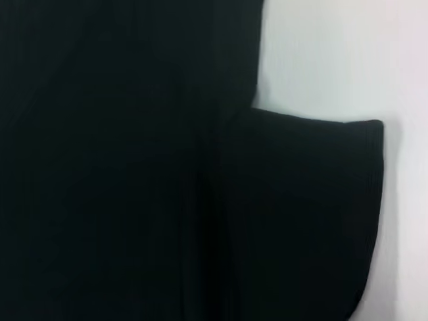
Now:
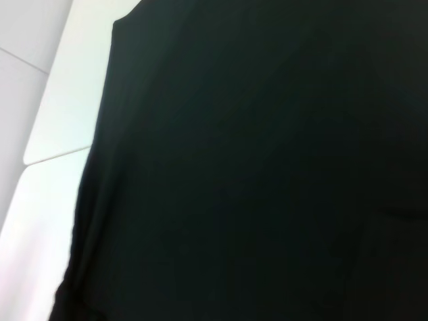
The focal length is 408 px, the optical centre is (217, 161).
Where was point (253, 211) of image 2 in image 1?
[32, 127]
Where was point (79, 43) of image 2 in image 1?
out of view
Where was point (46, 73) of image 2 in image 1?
out of view
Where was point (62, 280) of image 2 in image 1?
out of view
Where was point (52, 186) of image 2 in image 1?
out of view
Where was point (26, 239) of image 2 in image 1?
out of view
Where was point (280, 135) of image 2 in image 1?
[60, 51]
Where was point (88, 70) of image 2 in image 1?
out of view
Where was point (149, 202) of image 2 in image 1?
out of view
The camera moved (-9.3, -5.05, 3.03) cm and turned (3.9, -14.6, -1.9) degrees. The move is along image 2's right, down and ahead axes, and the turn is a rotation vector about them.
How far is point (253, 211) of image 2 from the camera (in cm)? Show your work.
Same point in image 1: (32, 127)
Lens distortion: small
Corrected for the turn = (32, 127) rotated by (-3.9, 14.6, 1.9) degrees = (148, 153)
Parallax in x = 148 - 253 = -105 px
Pixels from centre = 148 - 217 = -69 px
Depth = (focal length * move right - pixels from centre * move ahead) / parallax = (408 * (-9.3) - (-69) * 3.03) / (-105) = (-3794.4 - (-209.07)) / (-105) = -3585.33 / (-105) = 34.1 cm
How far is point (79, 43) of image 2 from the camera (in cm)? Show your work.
Same point in image 1: out of view, so can't triangulate
Estimated depth: about 77.2 cm
